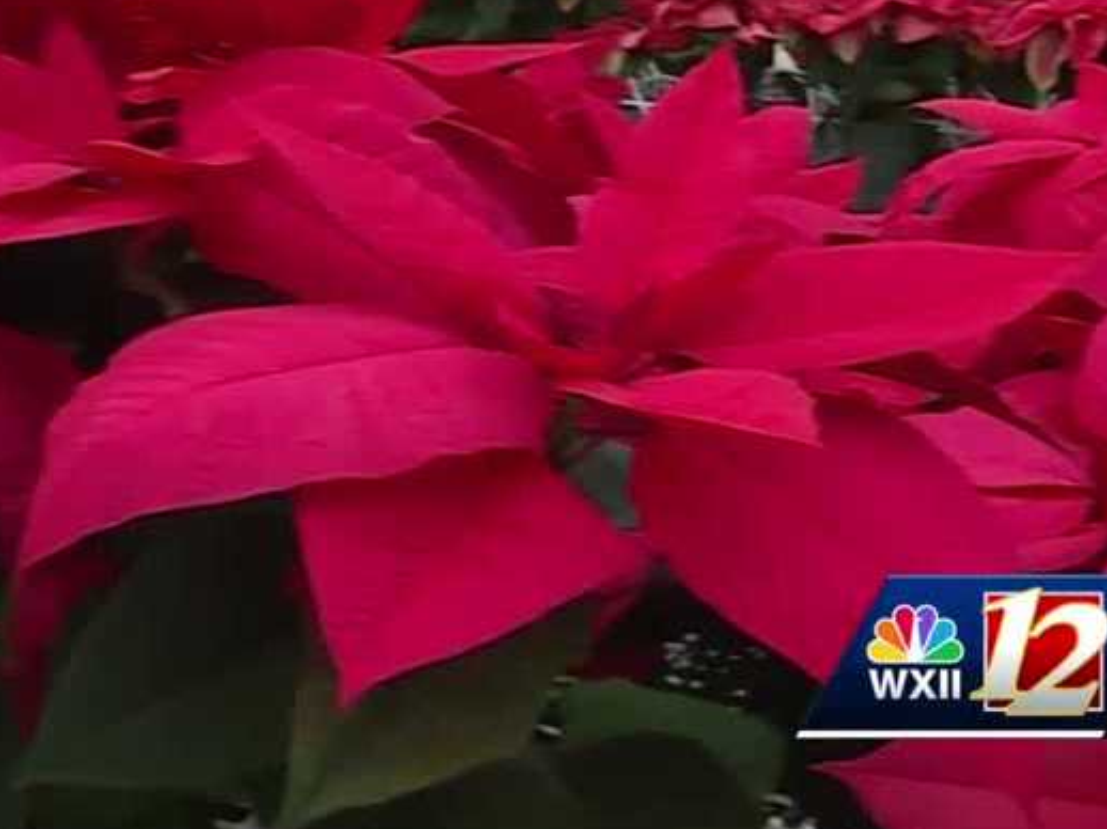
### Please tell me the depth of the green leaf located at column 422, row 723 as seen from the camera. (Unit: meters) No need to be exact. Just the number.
0.99

